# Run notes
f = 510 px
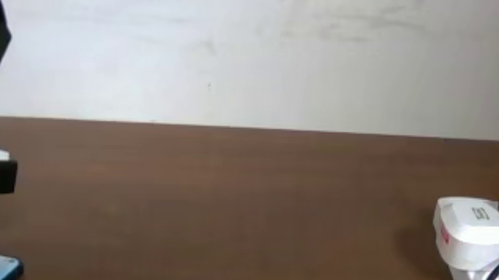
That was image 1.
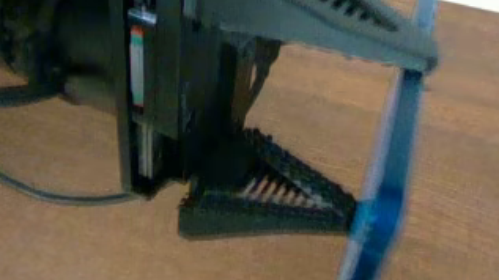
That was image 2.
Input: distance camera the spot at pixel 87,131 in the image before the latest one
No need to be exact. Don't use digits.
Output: sixty-one centimetres
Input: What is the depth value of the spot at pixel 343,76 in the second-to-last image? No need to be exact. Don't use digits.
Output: sixty centimetres
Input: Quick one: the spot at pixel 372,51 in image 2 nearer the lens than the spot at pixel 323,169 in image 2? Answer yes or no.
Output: yes
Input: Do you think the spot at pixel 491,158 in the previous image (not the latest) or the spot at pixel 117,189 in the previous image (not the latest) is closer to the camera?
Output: the spot at pixel 117,189 in the previous image (not the latest)
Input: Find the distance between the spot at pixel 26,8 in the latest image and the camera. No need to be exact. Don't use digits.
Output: nineteen centimetres
